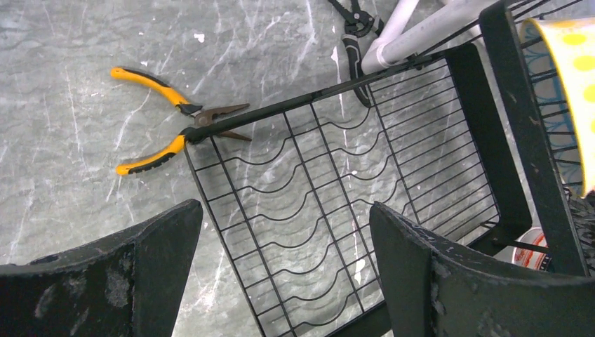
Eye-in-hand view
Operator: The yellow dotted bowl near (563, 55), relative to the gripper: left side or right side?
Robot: right
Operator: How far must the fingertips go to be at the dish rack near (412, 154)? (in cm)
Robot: 35.4 centimetres
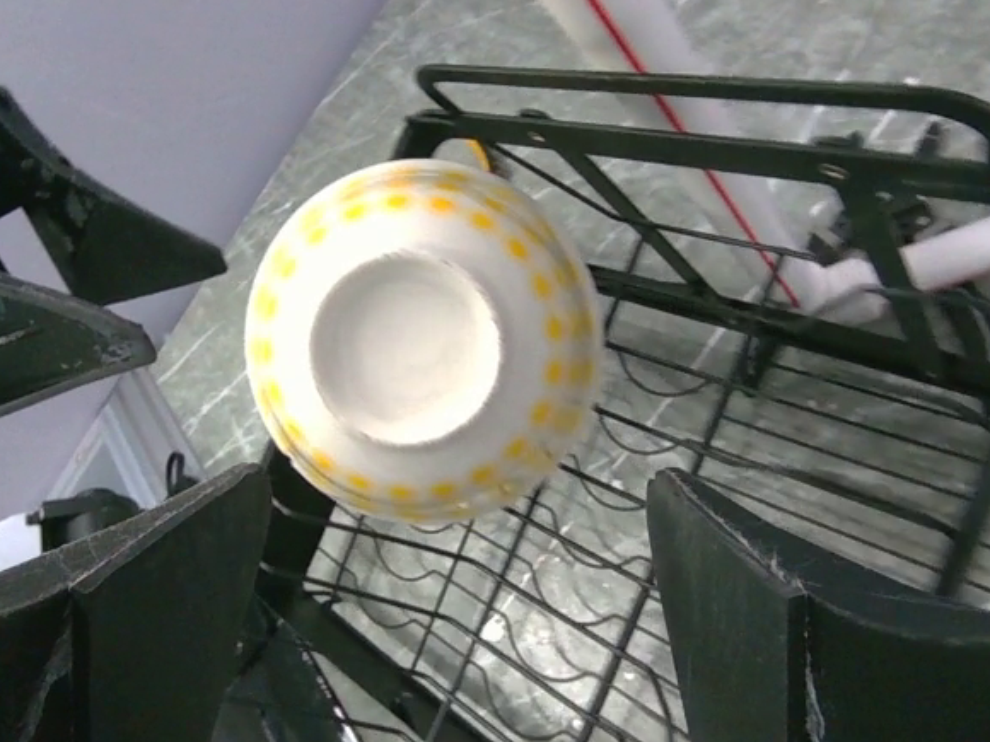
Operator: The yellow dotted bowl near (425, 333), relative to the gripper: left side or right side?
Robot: left
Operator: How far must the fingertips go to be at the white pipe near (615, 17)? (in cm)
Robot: 12.2 centimetres
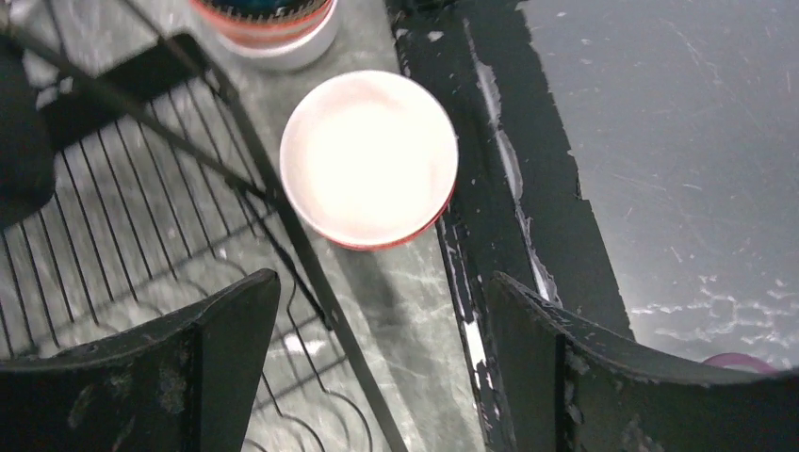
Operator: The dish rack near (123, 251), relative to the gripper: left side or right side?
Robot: left
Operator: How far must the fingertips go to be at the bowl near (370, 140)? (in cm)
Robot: 16.4 centimetres
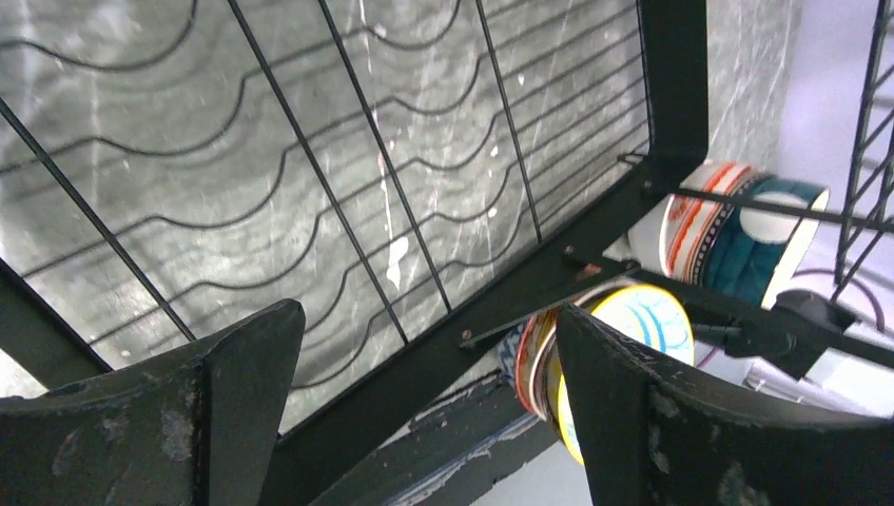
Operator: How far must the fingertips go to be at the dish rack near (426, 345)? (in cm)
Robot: 13.8 centimetres
